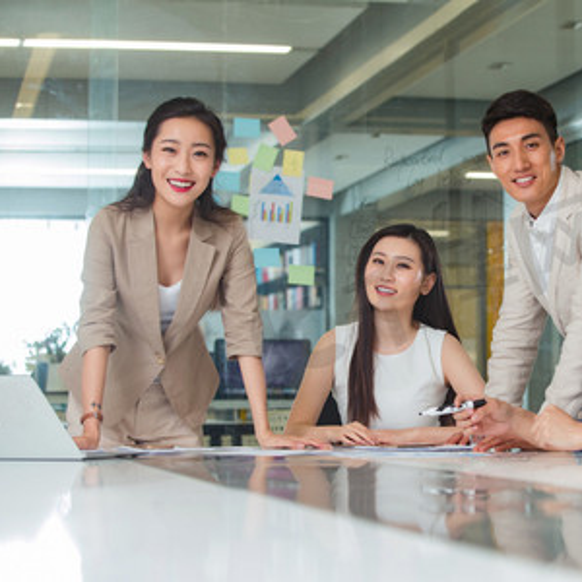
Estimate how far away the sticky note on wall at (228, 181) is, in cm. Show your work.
Endpoints: (213, 181), (240, 181)
Physical size ≈ 10.2 cm
Apparent size = 240 − 213 = 27 px
Focal length ≈ 1040 px
Distance = focal length × physical size ÷ apparent size = 1040 × 10.2 ÷ 27 = 392.9 cm
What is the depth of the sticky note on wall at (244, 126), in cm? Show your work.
Endpoints: (232, 128), (260, 127)
Physical size ≈ 11.2 cm
Apparent size = √((260 − 232)² + (128 − 127)²) = 28 px
Distance = focal length × physical size ÷ apparent size = 1040 × 11.2 ÷ 28 = 416.0 cm
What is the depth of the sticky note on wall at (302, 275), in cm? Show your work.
Endpoints: (287, 275), (315, 275)
Physical size ≈ 11.1 cm
Apparent size = 315 − 287 = 28 px
Distance = focal length × physical size ÷ apparent size = 1040 × 11.1 ÷ 28 = 412.3 cm
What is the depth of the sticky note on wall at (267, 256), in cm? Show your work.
Endpoints: (253, 258), (281, 258)
Physical size ≈ 10.8 cm
Apparent size = 281 − 253 = 28 px
Distance = focal length × physical size ÷ apparent size = 1040 × 10.8 ÷ 28 = 401.1 cm
